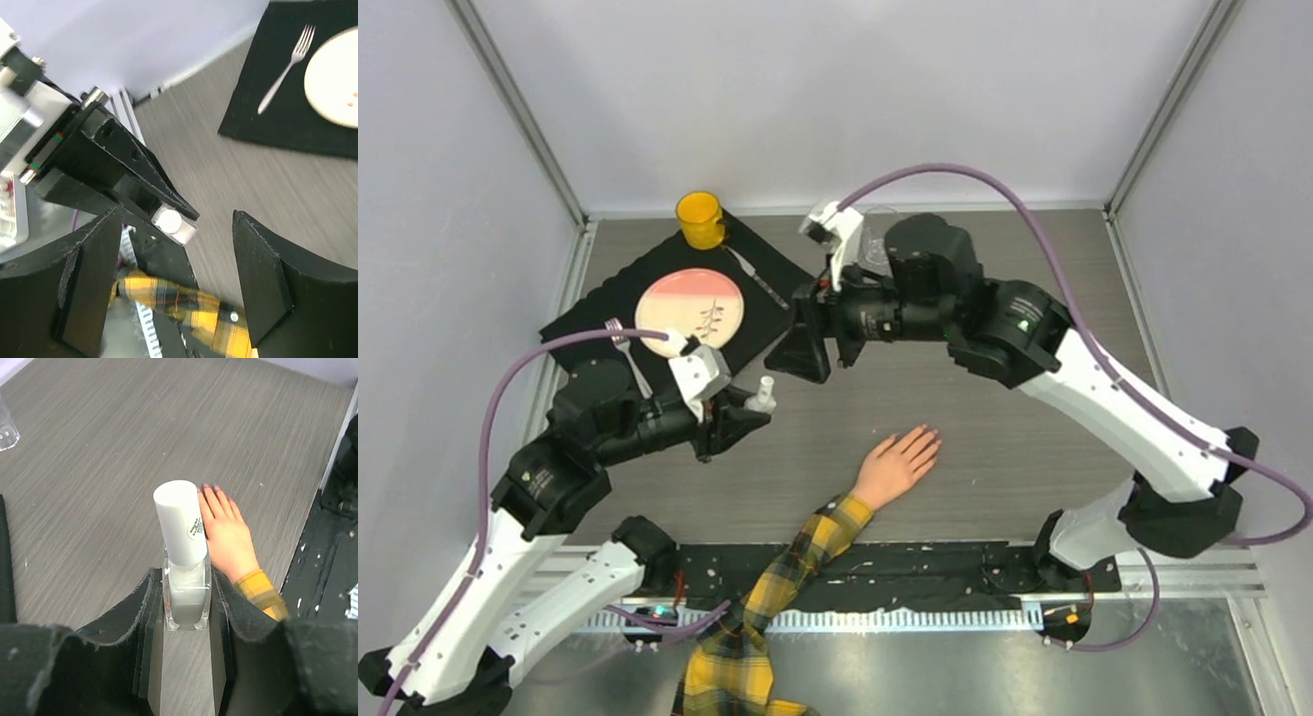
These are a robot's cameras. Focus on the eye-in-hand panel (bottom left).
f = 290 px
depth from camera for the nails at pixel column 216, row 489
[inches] I'd say 20.1 inches.
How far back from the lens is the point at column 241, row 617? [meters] The depth is 0.083 meters.
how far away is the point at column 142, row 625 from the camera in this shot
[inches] Estimated at 3.2 inches.
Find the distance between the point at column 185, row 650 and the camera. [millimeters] Roughly 404 millimeters.
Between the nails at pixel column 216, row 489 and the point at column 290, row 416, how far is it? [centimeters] I get 26.0 centimeters.
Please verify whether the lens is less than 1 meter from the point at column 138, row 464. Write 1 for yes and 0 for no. 1
